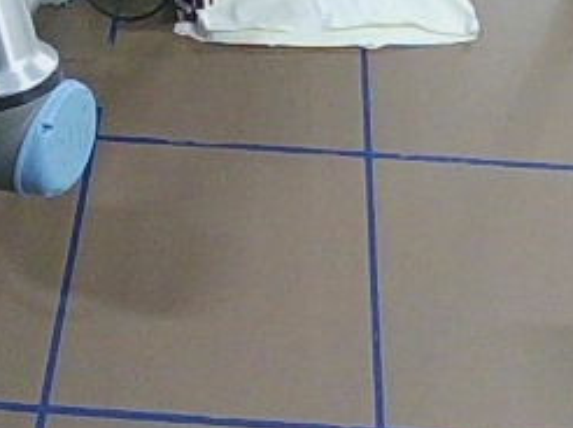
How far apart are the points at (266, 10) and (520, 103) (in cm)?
41.9
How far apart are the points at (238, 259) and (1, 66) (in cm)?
47.5
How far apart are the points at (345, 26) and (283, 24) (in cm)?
10.0
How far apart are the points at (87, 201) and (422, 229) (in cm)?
45.9
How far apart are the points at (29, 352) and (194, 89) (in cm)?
46.8
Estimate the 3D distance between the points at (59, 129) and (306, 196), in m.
0.484
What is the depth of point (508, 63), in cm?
134.0
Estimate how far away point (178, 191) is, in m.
1.194
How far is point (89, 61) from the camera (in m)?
1.339
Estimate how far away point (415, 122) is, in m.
1.273
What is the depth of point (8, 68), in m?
0.784
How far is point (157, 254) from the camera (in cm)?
114.3
